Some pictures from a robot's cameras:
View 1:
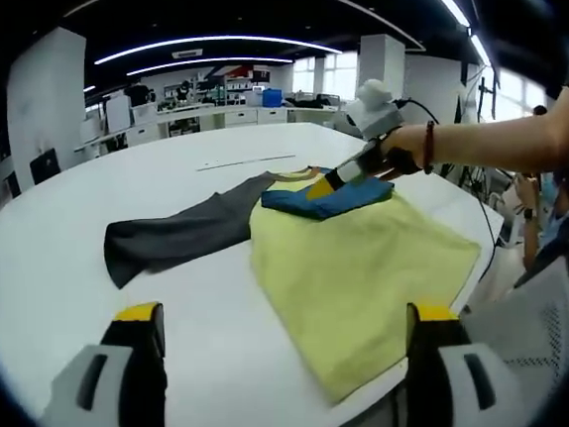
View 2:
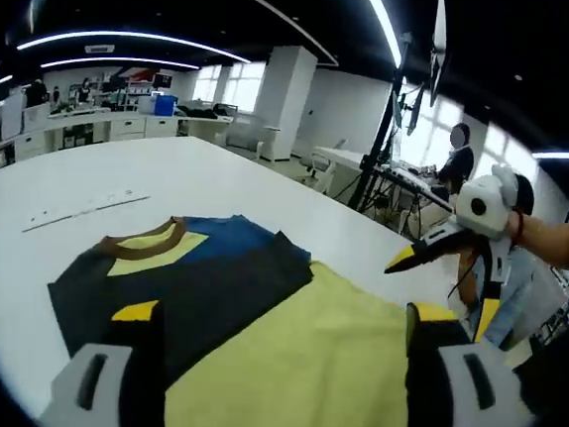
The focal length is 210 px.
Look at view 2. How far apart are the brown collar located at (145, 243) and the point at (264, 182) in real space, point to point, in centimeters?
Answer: Around 39.2cm
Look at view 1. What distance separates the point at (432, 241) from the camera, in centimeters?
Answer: Around 29.1cm
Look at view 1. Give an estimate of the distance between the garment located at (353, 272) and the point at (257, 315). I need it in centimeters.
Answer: Around 12.5cm
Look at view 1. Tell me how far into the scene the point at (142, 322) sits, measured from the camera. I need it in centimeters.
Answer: Around 6.9cm
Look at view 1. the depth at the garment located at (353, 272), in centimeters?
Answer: Around 23.8cm
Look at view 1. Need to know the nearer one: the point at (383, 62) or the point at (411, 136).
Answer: The point at (411, 136)
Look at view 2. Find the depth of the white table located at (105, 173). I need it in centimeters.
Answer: Around 37.5cm
